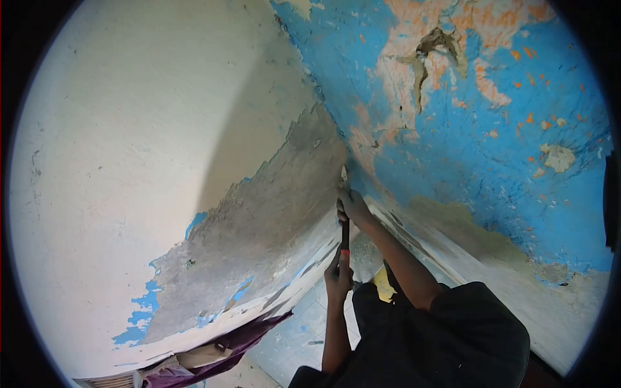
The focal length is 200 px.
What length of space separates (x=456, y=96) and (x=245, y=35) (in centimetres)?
16.7

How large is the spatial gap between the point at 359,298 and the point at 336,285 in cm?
59.0

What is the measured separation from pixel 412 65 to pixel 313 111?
0.594 feet

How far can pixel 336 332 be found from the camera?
0.428 m

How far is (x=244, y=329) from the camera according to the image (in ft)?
2.663

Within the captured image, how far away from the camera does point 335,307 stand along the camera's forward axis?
442 mm

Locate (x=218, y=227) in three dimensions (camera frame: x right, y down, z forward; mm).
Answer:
(-140, 37, 262)

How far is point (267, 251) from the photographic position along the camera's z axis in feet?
1.503

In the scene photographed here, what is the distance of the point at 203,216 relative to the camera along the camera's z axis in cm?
22.6

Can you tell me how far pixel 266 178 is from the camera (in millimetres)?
282

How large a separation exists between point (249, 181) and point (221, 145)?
0.082m

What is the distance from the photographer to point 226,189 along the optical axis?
23.3cm

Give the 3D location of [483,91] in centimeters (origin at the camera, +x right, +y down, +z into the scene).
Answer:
(9.2, -6.0, 6.7)

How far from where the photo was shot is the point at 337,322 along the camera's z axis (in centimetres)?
43.6

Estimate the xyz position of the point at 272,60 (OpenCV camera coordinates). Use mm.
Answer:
(-42, -138, 156)

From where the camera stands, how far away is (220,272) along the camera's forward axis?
344 millimetres

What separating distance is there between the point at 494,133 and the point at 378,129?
15.7cm
